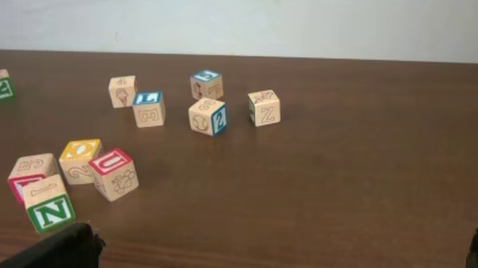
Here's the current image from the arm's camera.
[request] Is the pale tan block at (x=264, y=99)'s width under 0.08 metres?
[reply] yes
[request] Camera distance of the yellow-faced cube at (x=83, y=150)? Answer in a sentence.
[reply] The estimated depth of the yellow-faced cube at (x=83, y=150) from the camera is 0.366 metres.
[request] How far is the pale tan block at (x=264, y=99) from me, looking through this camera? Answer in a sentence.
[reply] The camera is separated from the pale tan block at (x=264, y=99) by 0.447 metres.
